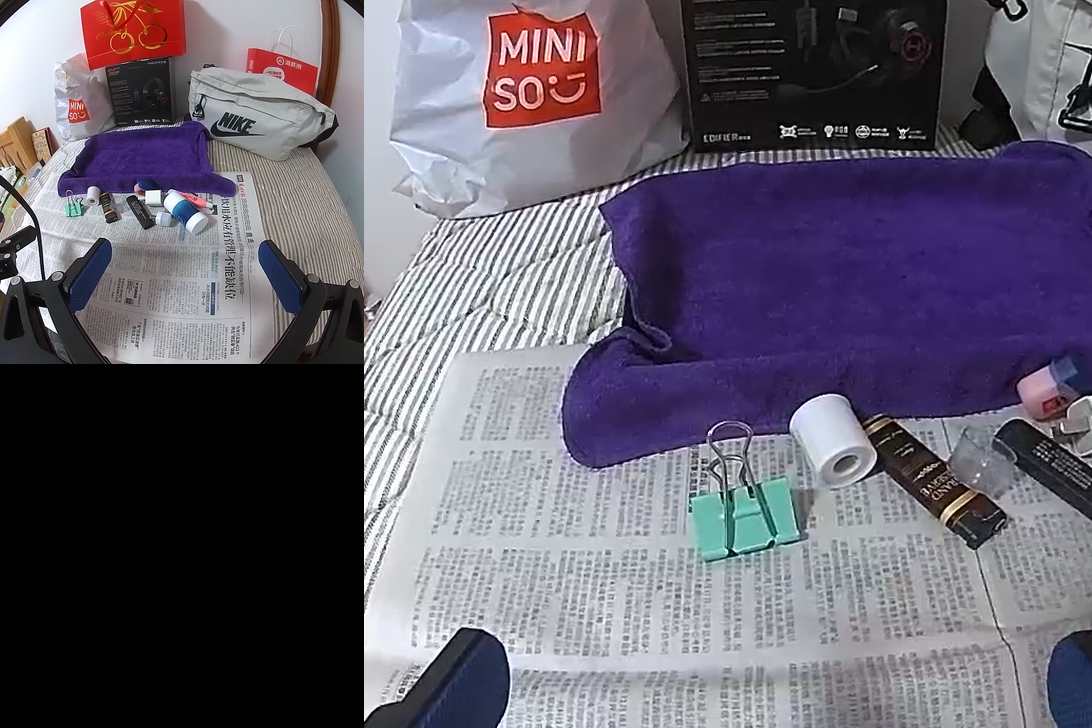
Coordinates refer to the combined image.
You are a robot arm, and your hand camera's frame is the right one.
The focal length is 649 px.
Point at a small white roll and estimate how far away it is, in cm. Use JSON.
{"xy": [835, 441], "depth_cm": 27.1}
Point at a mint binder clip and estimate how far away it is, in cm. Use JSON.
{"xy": [745, 515], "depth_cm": 26.1}
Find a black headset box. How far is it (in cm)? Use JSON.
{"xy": [812, 25], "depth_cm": 42.5}
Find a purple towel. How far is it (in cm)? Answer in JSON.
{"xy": [896, 267], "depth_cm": 38.5}
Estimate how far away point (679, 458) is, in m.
0.301
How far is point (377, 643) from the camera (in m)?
0.234
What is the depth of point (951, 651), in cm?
22.7
